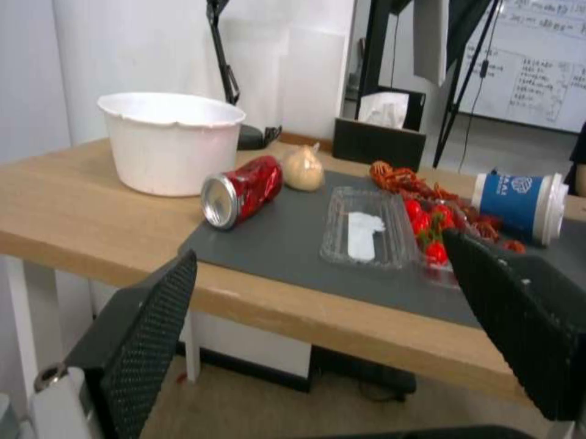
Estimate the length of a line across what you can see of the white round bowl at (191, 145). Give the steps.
Real size ≈ 18.5 cm
Opposite edges: (111, 141), (236, 148)
Size in pixels = √((236 − 111)² + (148 − 141)²) = 125 px
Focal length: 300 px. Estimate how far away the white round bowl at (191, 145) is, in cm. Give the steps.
Depth = focal length × real size ÷ size in pixels = 300 × 18.5 ÷ 125 = 44.4 cm
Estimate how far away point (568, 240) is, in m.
0.529
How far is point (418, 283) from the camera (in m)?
0.348
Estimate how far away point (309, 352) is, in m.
1.155
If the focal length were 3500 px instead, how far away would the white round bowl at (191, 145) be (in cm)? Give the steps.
Depth = focal length × real size ÷ size in pixels = 3500 × 18.5 ÷ 125 = 518.0 cm
